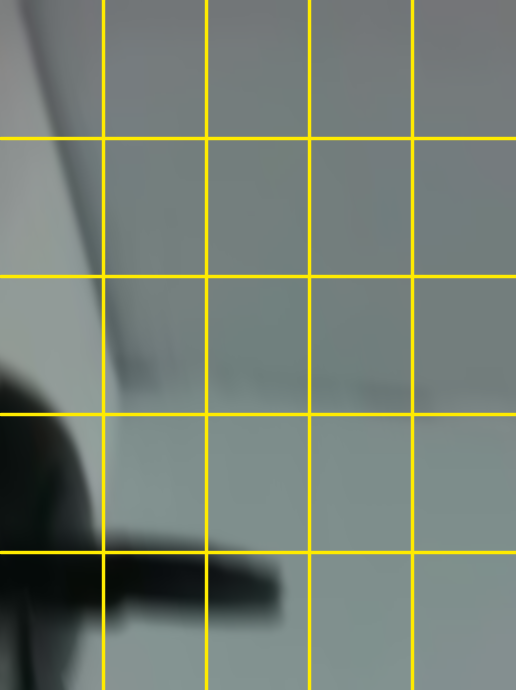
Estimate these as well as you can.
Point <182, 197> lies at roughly 80.0 cm from the camera.
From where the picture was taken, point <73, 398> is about 85.2 cm away.
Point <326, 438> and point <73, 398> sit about 18.5 cm from each other.
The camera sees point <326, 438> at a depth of 95.8 cm.
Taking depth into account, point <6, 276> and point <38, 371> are 8.4 cm apart.
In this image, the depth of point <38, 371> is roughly 77.2 cm.
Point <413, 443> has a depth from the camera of 95.3 cm.
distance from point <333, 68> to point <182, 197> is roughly 13.8 cm
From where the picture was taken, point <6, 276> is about 70.1 cm away.
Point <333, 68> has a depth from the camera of 69.5 cm.
